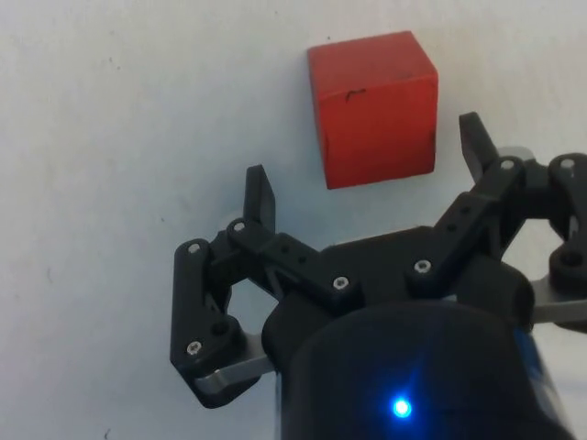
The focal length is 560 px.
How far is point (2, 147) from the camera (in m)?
0.289
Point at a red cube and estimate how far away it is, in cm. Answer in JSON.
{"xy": [376, 82], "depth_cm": 23.7}
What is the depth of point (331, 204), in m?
0.337
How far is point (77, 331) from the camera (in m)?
0.382
